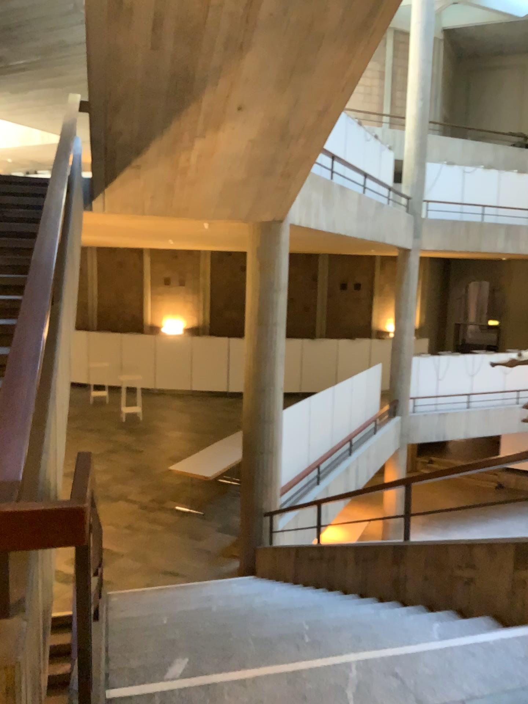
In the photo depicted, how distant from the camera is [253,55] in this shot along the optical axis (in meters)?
4.75

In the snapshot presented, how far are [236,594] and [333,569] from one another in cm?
82

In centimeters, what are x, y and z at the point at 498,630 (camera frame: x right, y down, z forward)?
(109, 133, 273)

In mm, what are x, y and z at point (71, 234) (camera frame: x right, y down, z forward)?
(-1261, -728, 3871)

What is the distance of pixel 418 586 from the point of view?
3.69 metres

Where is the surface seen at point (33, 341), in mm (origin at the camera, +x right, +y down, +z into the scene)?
(-915, -13, 2338)

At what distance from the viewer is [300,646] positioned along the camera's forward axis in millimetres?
2609

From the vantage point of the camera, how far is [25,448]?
74.0 inches

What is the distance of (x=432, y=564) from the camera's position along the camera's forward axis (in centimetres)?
361

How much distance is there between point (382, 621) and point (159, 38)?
4.33 m

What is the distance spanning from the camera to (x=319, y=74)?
15.9ft

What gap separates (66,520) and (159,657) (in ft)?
4.80

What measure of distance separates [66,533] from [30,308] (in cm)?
118

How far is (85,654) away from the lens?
6.05ft

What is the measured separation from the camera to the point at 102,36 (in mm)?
4469

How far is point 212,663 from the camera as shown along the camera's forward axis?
248 centimetres
